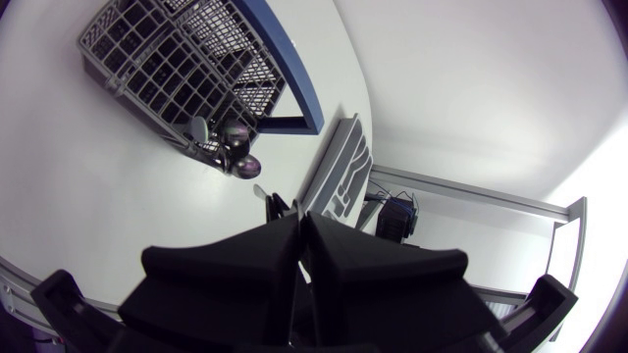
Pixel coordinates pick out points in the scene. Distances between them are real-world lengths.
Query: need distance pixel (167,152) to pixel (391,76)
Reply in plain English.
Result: Taking depth into account, pixel (167,152) and pixel (391,76) are 78.0 cm apart.
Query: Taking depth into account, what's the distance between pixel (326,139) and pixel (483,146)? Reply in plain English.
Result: The straight-line distance between pixel (326,139) and pixel (483,146) is 79.8 cm.
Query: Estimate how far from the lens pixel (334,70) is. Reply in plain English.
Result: Relative to the camera, pixel (334,70) sits at a depth of 61.0 cm.
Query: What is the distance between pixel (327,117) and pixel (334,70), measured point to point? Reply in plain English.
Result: The Euclidean distance from pixel (327,117) to pixel (334,70) measures 14.3 cm.
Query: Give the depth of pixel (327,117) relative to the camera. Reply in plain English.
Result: The distance between the lens and pixel (327,117) is 62.6 cm.
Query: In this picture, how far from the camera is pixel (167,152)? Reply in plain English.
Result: The distance from the camera to pixel (167,152) comes out to 27.6 cm.
